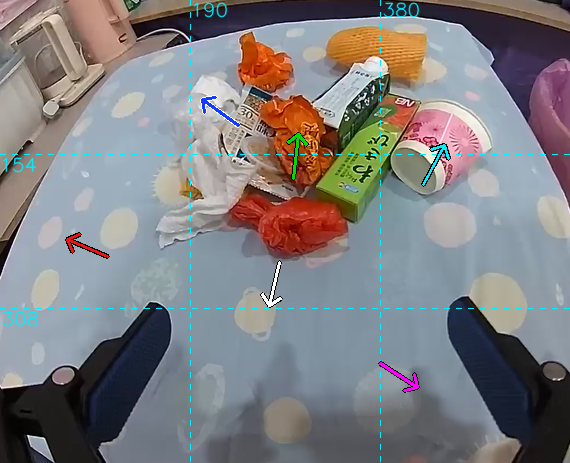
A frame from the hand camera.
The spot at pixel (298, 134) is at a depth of 281 mm.
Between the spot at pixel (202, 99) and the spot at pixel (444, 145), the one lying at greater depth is the spot at pixel (202, 99).
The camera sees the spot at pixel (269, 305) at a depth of 262 mm.
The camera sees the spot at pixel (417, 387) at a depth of 206 mm.
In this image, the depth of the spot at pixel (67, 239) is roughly 343 mm.
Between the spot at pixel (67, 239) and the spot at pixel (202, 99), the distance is 236 mm.
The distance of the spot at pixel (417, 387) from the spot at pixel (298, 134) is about 222 mm.
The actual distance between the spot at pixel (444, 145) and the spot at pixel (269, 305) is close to 194 mm.
